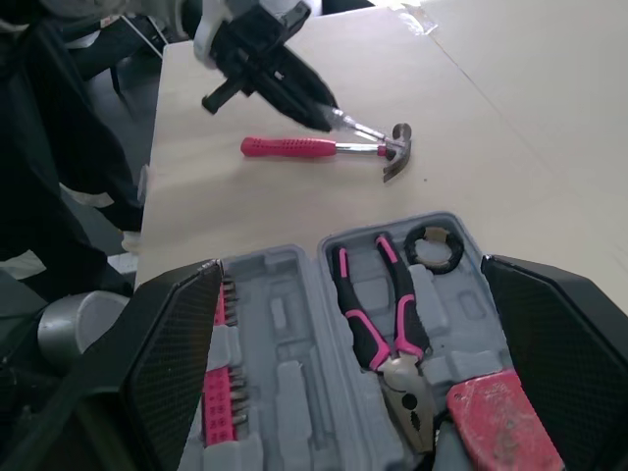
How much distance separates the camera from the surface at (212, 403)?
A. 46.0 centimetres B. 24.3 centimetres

B. 24.3 centimetres

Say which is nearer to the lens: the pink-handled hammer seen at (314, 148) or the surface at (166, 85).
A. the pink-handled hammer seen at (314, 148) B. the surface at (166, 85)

A. the pink-handled hammer seen at (314, 148)

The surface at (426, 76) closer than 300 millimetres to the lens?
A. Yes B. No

B. No

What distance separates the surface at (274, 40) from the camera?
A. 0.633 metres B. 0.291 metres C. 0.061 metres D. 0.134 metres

B. 0.291 metres

